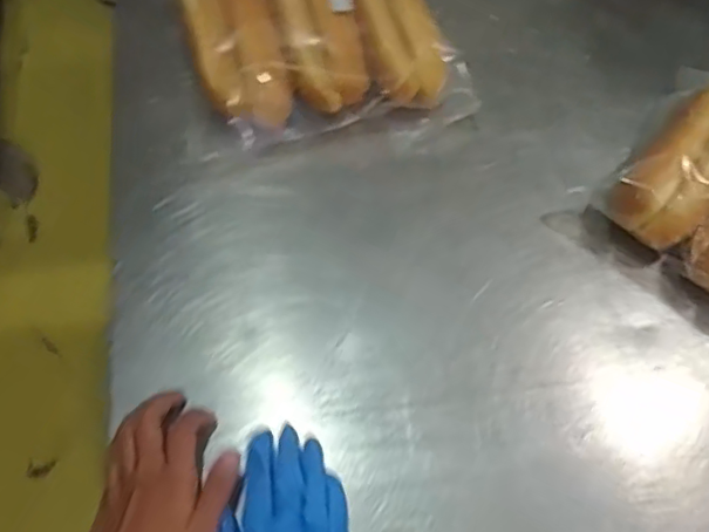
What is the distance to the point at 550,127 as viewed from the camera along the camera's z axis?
0.652 metres

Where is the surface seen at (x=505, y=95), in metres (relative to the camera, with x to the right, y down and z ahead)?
(0.146, -0.164, 0.665)

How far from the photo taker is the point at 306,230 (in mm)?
604

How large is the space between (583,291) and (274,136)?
299 millimetres

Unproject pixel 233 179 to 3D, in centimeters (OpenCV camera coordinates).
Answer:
(-10.5, -7.5, 60.8)

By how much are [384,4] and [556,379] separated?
0.368m

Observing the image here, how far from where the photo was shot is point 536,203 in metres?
0.617

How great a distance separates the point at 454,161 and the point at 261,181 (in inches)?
6.90

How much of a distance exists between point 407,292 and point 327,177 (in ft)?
0.428

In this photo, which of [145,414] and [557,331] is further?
[557,331]

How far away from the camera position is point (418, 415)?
1.720 feet

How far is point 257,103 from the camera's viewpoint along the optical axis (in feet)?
2.008

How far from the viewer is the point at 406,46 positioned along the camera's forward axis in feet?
2.080

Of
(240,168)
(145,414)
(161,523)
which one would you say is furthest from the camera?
(240,168)

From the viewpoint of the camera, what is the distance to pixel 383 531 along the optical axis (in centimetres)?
48.2

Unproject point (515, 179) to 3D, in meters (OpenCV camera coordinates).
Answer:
(0.147, -0.078, 0.627)

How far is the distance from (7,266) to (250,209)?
1211mm

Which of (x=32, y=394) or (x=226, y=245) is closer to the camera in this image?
(x=226, y=245)

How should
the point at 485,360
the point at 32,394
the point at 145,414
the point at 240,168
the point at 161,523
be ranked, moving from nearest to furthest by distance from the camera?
the point at 161,523 < the point at 145,414 < the point at 485,360 < the point at 240,168 < the point at 32,394

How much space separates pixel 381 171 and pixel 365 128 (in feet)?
0.144

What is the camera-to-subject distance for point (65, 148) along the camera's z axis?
5.917 feet

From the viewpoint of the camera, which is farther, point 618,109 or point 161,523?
point 618,109

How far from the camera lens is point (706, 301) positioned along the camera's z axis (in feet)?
1.917
